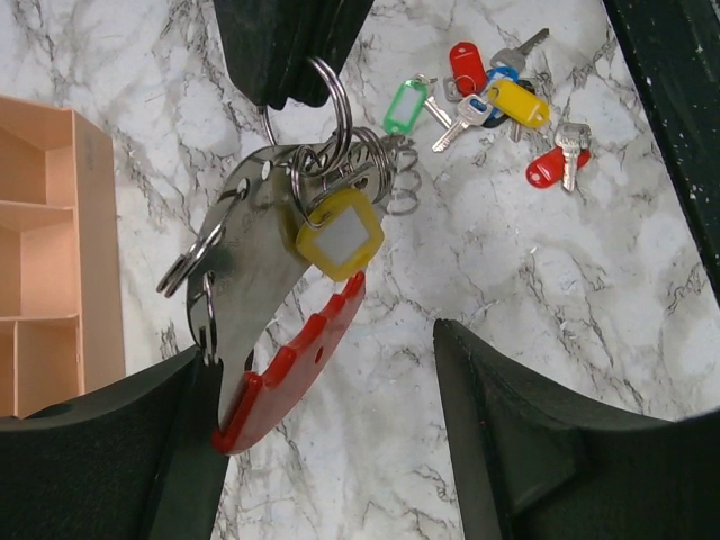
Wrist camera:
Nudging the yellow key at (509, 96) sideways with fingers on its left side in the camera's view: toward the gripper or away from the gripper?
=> away from the gripper
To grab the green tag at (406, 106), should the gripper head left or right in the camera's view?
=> right
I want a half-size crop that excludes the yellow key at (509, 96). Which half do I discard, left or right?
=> right
